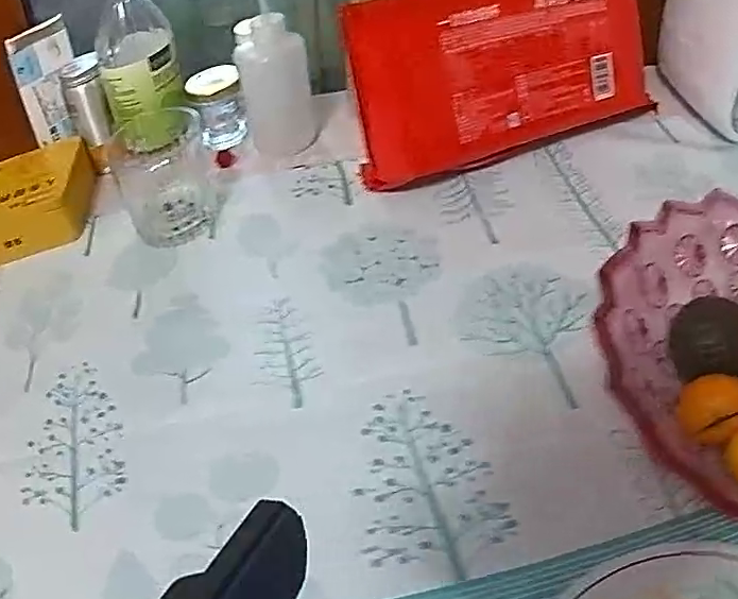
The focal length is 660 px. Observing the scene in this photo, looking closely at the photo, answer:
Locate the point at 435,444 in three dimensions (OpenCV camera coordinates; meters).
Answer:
(0.038, 0.086, 0.379)

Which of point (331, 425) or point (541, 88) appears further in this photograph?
point (541, 88)

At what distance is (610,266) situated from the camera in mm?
366

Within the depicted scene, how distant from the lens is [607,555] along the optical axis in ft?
1.04

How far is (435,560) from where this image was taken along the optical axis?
0.33m

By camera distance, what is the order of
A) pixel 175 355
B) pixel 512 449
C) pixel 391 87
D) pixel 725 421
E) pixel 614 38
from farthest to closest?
pixel 614 38, pixel 391 87, pixel 175 355, pixel 512 449, pixel 725 421

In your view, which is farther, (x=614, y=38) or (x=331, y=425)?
(x=614, y=38)

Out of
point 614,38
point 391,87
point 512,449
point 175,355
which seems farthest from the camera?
point 614,38

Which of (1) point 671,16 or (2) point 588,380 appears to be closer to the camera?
(2) point 588,380

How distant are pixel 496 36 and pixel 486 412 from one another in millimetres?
298

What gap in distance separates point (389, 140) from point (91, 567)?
0.37 meters

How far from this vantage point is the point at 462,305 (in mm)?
450

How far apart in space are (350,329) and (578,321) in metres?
0.16

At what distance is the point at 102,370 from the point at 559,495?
325 millimetres

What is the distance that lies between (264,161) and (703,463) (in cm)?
45.5

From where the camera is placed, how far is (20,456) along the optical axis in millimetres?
406

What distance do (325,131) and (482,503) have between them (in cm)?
40.1

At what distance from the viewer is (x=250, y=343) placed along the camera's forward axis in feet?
1.47

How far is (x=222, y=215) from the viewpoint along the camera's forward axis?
21.62 inches

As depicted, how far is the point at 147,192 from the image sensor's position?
496mm

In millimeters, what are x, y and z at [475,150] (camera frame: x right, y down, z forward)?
(84, -123, 523)

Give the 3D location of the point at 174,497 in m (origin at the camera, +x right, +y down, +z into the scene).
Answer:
(-0.123, 0.116, 0.374)

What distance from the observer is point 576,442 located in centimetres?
36.7
